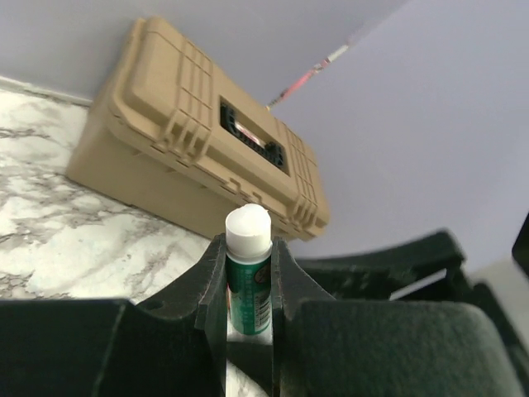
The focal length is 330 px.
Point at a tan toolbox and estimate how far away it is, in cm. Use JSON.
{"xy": [177, 144], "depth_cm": 41.5}
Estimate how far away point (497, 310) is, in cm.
15.9
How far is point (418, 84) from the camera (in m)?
0.73
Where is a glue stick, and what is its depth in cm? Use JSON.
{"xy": [249, 223], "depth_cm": 12.2}
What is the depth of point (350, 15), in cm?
73.0
